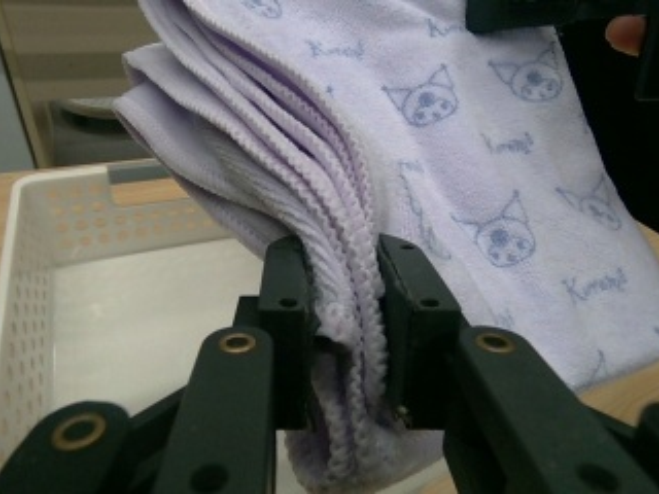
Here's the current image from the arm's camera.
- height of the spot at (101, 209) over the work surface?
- Its height is 5.1 cm.
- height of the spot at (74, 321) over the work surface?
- Its height is 0.0 cm.
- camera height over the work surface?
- The camera is at 26.5 cm.
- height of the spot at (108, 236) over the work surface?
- It's 2.5 cm up.
